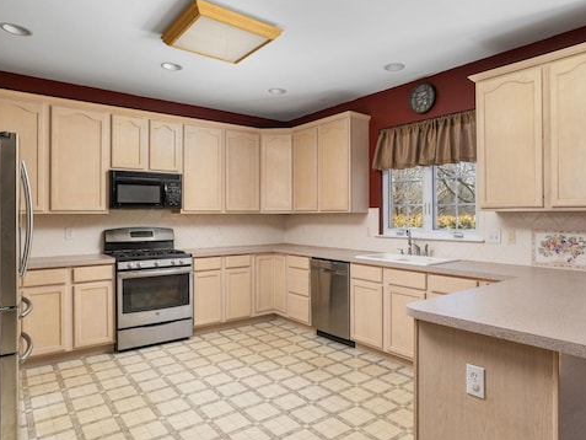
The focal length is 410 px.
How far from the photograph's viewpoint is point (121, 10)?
8.90ft

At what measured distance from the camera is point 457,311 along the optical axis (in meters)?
1.54

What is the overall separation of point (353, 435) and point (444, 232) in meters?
2.09

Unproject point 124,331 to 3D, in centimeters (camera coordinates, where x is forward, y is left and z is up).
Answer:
(391, 158, -106)

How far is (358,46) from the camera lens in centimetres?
319

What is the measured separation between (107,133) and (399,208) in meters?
3.00

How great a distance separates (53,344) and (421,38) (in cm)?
391

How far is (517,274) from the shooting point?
2.62 metres

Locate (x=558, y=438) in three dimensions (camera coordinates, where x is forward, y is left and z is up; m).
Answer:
(1.24, -0.86, -0.71)

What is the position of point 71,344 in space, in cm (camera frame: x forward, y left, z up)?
(368, 194, -111)

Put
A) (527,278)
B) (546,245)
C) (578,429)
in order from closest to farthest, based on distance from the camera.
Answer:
(578,429)
(527,278)
(546,245)

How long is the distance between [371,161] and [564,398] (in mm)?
3393

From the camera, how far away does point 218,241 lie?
16.9 feet

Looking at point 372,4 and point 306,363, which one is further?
point 306,363

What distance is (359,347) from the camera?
383cm

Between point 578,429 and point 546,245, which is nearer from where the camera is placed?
point 578,429

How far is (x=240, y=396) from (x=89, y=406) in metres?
1.01

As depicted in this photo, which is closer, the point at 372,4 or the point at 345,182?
the point at 372,4

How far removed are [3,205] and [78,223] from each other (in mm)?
2307

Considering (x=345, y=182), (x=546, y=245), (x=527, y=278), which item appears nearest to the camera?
(x=527, y=278)

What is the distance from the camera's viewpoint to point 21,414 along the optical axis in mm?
2689

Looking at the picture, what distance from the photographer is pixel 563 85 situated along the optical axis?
2.50 m

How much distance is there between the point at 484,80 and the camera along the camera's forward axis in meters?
2.93
